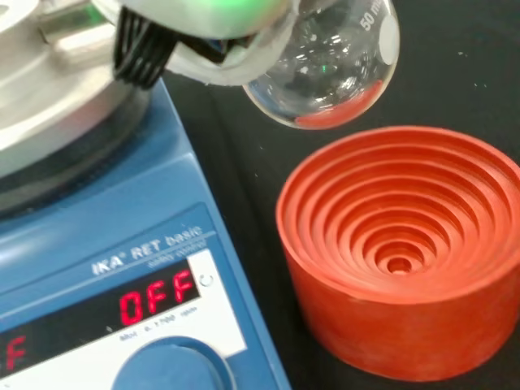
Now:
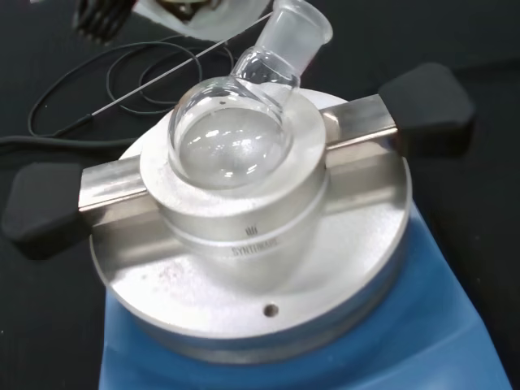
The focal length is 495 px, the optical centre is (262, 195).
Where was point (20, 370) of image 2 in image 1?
out of view
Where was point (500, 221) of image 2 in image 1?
[282, 133]
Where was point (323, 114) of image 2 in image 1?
[47, 1]
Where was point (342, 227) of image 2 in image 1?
[59, 86]
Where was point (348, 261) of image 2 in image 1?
[54, 104]
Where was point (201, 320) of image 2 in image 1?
out of view
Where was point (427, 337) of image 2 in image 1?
[146, 174]
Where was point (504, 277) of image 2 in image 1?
[278, 171]
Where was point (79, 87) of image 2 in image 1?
out of view
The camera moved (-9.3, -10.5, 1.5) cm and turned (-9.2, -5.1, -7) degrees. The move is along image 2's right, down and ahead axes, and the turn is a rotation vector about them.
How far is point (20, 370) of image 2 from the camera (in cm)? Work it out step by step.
In image 1: out of view, so can't triangulate
Depth by eye ≈ 28.7 cm
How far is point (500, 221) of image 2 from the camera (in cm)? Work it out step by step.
In image 1: (282, 133)
Lens distortion: small
With the camera's turn undone = (282, 133) rotated by (9.2, 5.1, 7) degrees = (341, 55)
Shift in y = 55 - 221 = -166 px
Pixels from centre = 55 - 195 = -140 px
Depth = (focal length * move down - pixels from centre * move ahead) / shift = (495 * (-10.5) - (-140) * 1.5) / (-166) = (-5197.5 - (-210)) / (-166) = -4987.5 / (-166) = 30.0 cm
